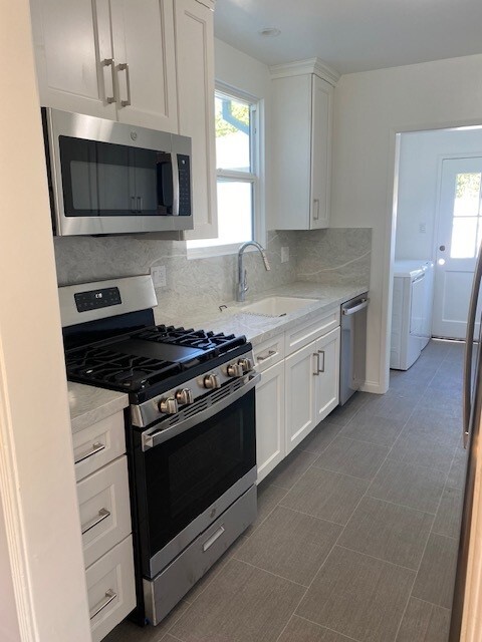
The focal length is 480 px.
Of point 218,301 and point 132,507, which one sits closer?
point 132,507

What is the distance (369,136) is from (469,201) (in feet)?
7.31

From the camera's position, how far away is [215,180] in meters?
2.39

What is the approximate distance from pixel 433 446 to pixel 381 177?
197cm

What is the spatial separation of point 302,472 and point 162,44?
7.39ft

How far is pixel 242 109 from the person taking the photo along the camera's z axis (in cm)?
331

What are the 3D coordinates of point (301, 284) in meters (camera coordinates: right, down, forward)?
(0.49, -0.30, 3.91)

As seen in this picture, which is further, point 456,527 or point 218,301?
point 218,301

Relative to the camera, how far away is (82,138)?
5.25ft

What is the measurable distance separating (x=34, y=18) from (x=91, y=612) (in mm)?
1822

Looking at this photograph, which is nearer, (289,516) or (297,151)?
(289,516)

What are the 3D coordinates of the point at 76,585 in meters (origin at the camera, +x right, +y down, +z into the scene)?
(-0.41, 0.66, 1.21)

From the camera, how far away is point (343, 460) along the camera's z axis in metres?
2.90

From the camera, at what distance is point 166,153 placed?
6.37ft

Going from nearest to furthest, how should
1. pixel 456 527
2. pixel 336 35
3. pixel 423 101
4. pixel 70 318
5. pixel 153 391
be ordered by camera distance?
1. pixel 153 391
2. pixel 70 318
3. pixel 456 527
4. pixel 336 35
5. pixel 423 101

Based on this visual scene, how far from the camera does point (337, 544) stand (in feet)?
7.14

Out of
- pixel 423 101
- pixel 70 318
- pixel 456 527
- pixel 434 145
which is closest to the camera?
pixel 70 318

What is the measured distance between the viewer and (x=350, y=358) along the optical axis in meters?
3.66

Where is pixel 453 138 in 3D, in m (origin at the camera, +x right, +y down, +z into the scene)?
(2.28, -1.95, 5.20)

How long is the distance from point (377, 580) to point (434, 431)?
1542 millimetres

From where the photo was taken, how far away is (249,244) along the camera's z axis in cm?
303

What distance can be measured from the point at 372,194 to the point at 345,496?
2.25 m

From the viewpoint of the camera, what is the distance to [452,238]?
17.8 ft
